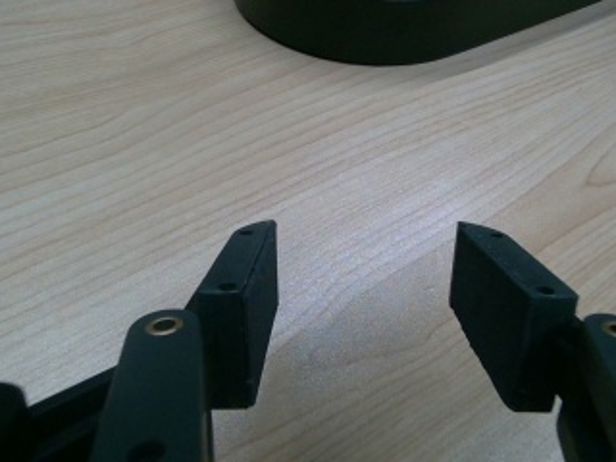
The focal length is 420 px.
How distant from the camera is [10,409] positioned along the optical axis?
0.054 metres

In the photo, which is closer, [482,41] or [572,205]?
[572,205]

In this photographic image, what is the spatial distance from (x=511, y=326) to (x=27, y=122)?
189mm

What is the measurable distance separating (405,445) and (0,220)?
14.6 cm

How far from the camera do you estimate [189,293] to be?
0.425 ft

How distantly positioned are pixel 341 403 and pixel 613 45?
238 millimetres

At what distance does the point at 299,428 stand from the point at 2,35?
0.227 metres

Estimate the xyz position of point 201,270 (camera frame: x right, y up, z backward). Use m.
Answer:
(-0.034, -0.013, -0.134)

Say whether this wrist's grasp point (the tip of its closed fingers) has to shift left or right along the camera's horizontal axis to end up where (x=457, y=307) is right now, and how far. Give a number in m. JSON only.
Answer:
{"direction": "right", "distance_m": 0.023}

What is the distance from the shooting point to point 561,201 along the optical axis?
153 mm

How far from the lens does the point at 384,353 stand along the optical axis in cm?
11.9

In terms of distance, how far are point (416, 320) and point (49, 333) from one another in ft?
0.350

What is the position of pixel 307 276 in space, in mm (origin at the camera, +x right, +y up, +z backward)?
(0, -14, -133)

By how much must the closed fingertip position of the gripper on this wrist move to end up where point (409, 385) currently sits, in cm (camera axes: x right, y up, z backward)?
(1.4, -3.5, -0.1)

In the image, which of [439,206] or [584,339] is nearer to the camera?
[584,339]

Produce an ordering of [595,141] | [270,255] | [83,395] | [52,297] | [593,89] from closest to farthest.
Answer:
[83,395] → [270,255] → [52,297] → [595,141] → [593,89]

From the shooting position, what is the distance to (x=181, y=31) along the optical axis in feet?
0.697

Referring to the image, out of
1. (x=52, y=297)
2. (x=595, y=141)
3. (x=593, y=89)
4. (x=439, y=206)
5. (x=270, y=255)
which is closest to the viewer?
(x=270, y=255)

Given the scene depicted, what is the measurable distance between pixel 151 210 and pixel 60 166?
4.2cm

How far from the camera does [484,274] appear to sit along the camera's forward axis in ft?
0.272

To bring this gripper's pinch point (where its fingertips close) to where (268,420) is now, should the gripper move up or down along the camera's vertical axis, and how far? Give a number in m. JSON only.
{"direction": "down", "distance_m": 0.042}

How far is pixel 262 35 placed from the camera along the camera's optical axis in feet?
0.696

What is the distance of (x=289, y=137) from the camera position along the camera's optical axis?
17.0 cm

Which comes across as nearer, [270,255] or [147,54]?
[270,255]

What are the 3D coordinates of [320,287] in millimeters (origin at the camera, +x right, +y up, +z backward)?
(4, -18, -131)

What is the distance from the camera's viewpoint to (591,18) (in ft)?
0.761

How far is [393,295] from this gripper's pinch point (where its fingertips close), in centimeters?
2.4
